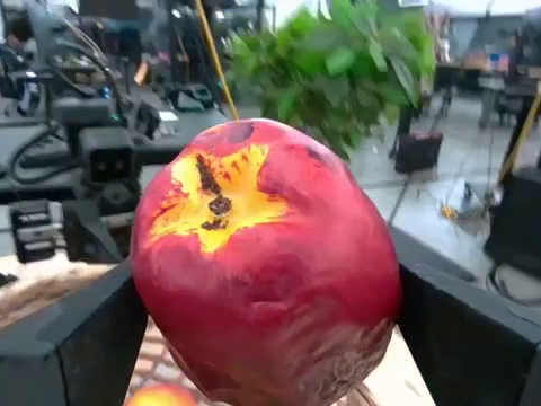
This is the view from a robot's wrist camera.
the fruit @ x=153, y=305 lateral offset from jaws (cm)	3.0 left
shift to point the gripper at the red-and-yellow apple @ x=265, y=259 (cm)	0.6 left, 1.9 up
